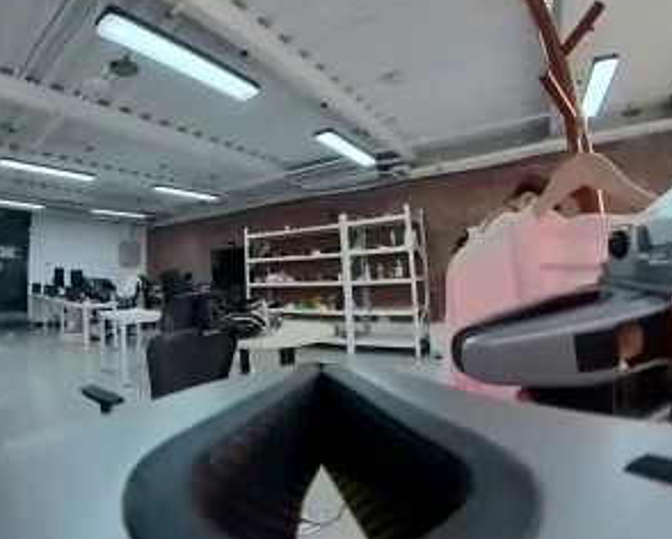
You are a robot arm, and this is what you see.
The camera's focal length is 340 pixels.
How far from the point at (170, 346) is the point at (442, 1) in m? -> 2.51
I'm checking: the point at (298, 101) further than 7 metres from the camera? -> no
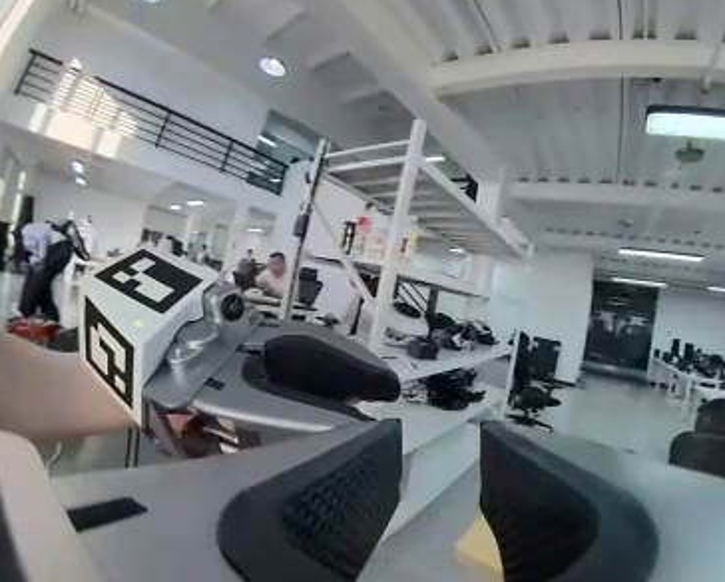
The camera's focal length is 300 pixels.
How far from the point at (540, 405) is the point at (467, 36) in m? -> 3.36
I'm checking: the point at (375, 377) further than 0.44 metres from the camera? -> no
